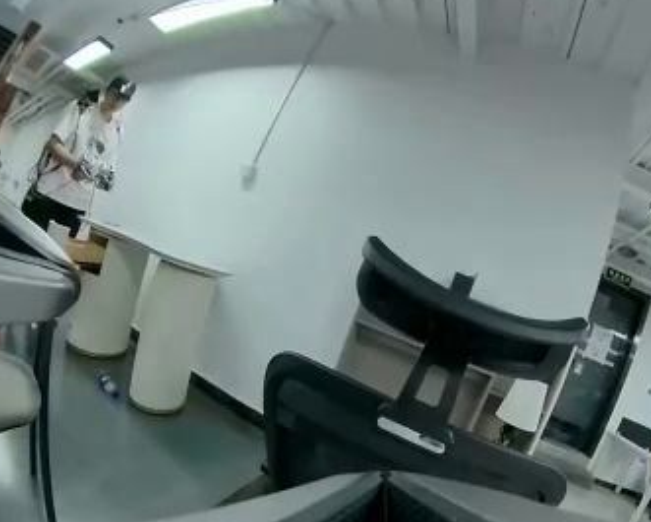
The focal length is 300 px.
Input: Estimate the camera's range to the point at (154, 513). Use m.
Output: 0.71
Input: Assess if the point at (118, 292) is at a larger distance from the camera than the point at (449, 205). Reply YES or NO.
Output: YES.
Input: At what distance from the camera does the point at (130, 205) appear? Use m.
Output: 2.30
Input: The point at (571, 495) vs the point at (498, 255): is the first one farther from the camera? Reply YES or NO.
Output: YES.
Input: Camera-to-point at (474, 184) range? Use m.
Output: 1.28
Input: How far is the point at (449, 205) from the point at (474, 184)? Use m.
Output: 0.16
